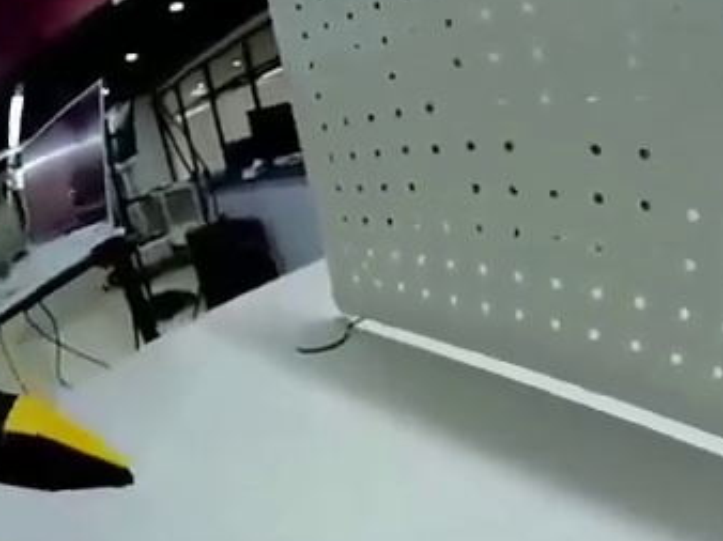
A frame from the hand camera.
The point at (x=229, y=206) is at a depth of 267 cm.
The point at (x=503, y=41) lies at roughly 21 cm from the camera.
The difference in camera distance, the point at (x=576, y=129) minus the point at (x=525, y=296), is -6 cm.
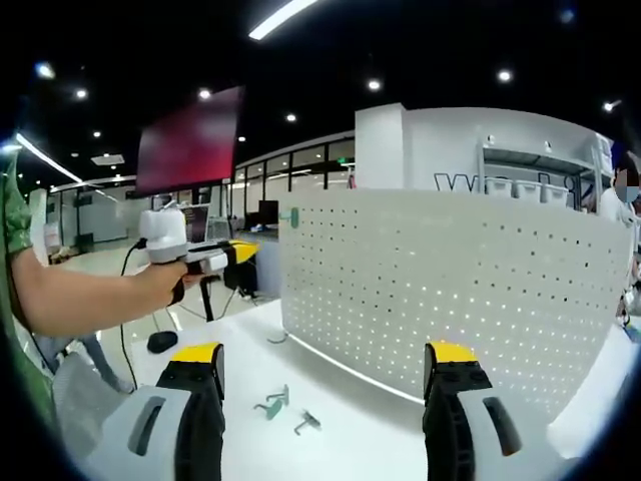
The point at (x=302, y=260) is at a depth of 45 cm.
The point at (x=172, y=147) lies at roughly 59 cm from the camera.
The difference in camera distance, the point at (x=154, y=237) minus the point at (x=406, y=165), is -216 cm.
